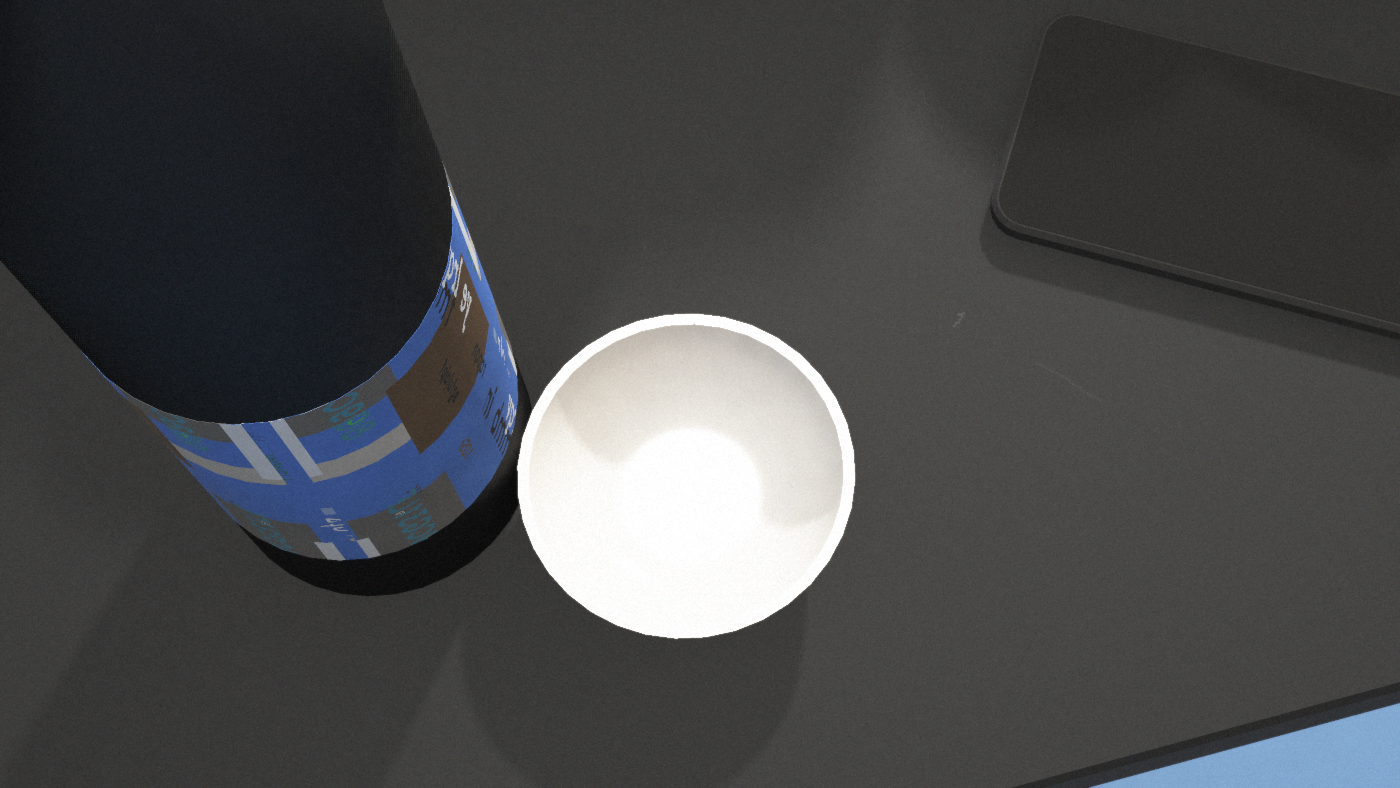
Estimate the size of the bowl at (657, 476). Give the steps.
True span ≈ 8.9 cm
Endpoints: (518, 476), (854, 476)
Span in the image = 854 - 518 = 336 px
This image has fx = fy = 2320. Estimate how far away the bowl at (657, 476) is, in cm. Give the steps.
Depth = focal length × true span / span in the image = 2320 × 8.9 / 336 = 61.5 cm
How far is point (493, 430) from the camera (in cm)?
58.4
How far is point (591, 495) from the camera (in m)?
0.64
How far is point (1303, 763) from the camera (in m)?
1.40
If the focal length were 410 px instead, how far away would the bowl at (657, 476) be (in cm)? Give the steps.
Depth = focal length × true span / span in the image = 410 × 8.9 / 336 = 10.9 cm
